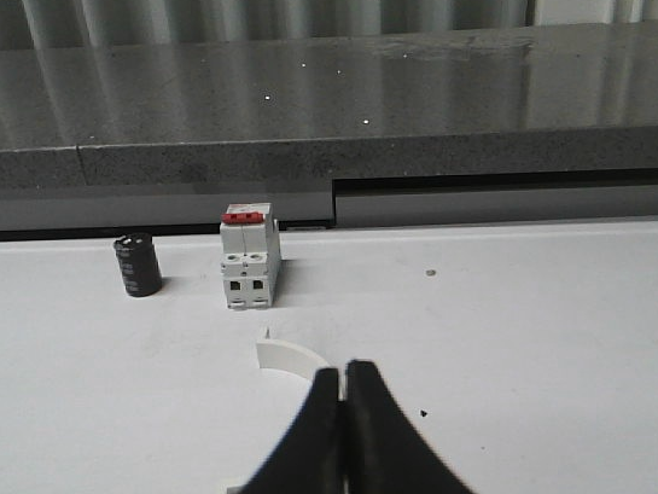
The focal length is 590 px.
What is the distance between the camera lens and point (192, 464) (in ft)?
1.11

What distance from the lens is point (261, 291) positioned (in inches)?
18.39

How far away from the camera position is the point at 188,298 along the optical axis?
0.50 meters

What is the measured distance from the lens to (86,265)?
0.56m

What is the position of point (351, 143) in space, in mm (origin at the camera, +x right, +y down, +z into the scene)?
(21, -94, 538)

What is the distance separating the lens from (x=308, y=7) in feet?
3.38

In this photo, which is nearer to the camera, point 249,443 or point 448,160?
point 249,443

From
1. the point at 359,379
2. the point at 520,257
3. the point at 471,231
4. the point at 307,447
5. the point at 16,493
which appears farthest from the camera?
the point at 471,231

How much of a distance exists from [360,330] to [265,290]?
8.2cm

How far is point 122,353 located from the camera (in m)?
0.44

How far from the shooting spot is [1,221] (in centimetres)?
61.3

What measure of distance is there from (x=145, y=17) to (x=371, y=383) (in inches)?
43.26

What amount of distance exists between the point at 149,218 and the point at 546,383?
403 millimetres

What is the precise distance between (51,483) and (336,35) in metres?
0.91

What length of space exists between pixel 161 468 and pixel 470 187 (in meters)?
0.38

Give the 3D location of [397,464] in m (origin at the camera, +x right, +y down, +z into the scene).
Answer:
(0.009, 0.028, 0.078)

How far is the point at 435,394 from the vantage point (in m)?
0.38

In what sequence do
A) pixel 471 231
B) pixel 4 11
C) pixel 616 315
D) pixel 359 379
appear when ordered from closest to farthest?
pixel 359 379 < pixel 616 315 < pixel 471 231 < pixel 4 11

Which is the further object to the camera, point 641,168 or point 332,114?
point 332,114

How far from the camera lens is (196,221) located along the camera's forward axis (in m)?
0.60

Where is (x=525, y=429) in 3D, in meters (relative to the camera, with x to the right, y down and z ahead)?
(0.114, 0.106, 0.345)

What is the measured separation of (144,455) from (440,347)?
0.20 meters
